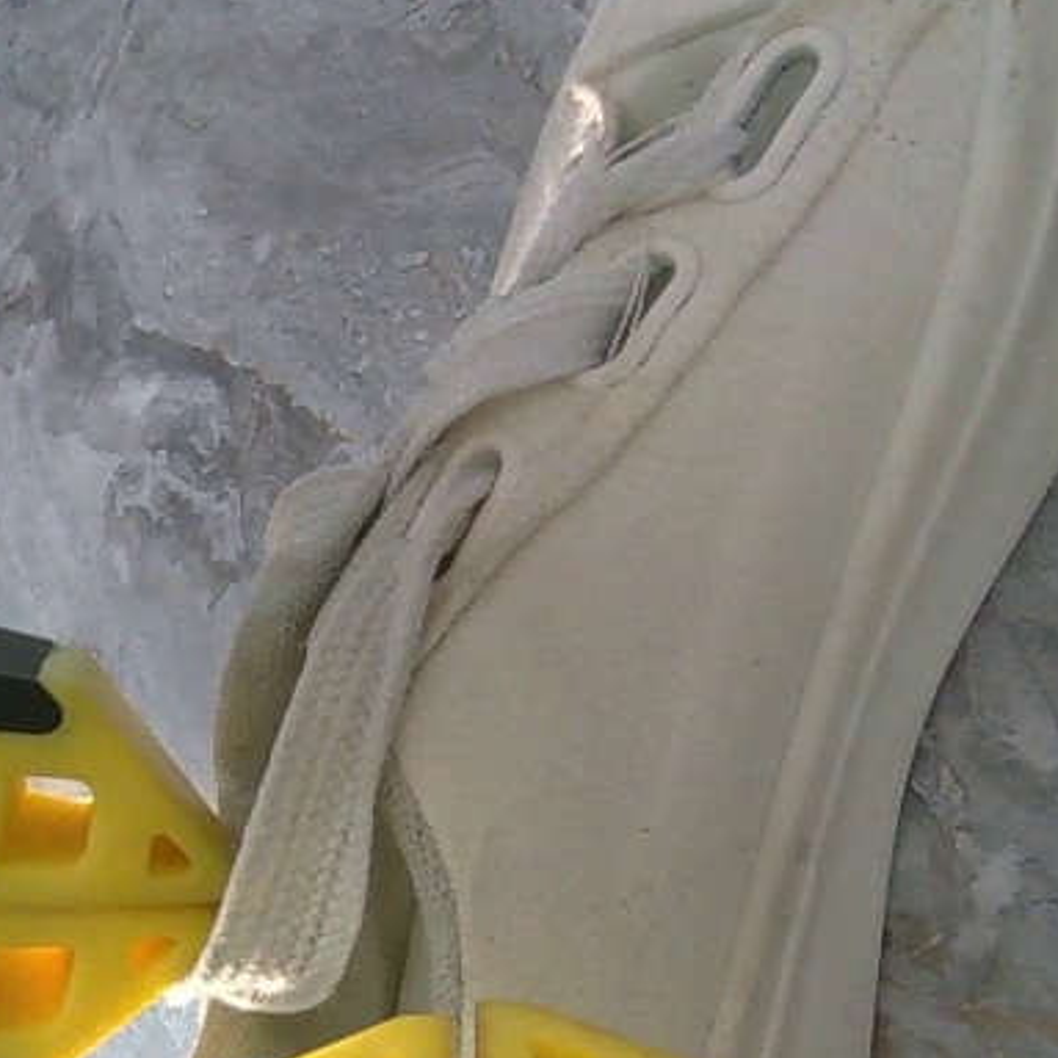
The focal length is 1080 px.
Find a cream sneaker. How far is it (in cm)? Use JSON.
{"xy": [589, 664], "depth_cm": 12.2}
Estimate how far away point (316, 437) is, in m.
0.297
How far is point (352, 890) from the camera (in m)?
0.116
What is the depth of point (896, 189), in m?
0.127
